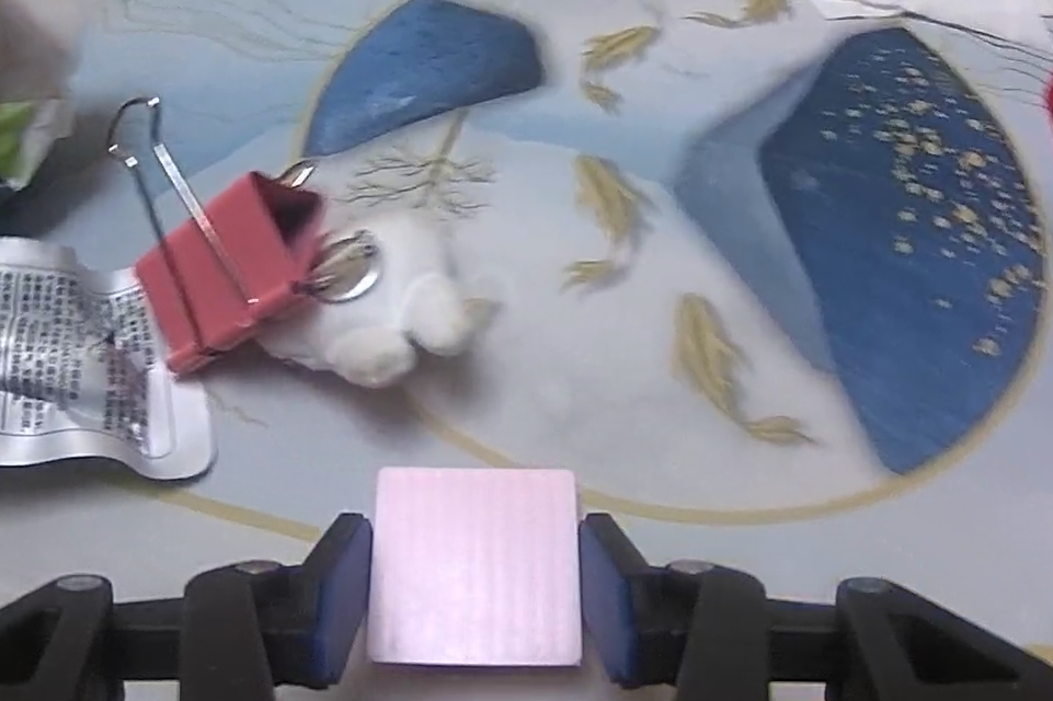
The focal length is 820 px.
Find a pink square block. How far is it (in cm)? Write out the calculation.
Position in the image: (473, 550)
Endpoints: (474, 665), (477, 469)
Size in pixels = √((477 - 474)² + (665 - 469)²) = 196 px
Actual size ≈ 3.7 cm
Distance = focal length · actual size / size in pixels = 820 · 3.7 / 196 = 15.5 cm
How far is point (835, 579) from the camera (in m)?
0.171
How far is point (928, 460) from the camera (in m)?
0.185
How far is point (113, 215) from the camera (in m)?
0.243
